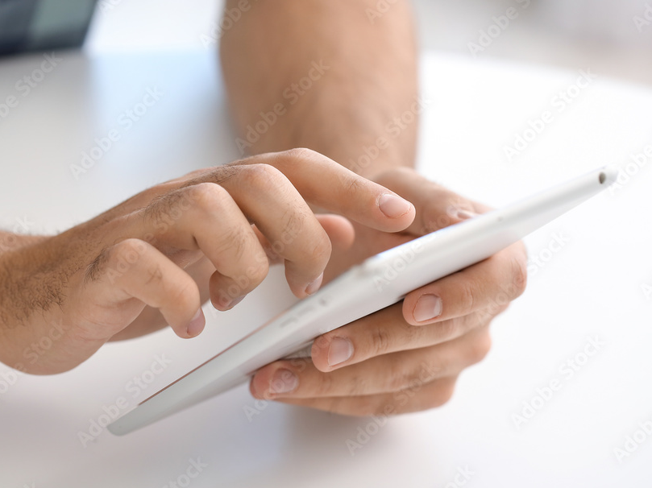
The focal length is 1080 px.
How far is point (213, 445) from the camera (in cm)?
48.4
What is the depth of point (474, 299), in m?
0.478
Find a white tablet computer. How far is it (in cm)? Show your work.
Location: (366, 293)
Endpoints: (108, 426), (616, 172)
Apparent span = √((616 − 108)² + (426 − 172)²) = 568 px
Real span ≈ 21.5 cm
Depth = focal length × real span ÷ apparent span = 1080 × 21.5 ÷ 568 = 40.9 cm
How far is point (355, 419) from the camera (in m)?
0.510
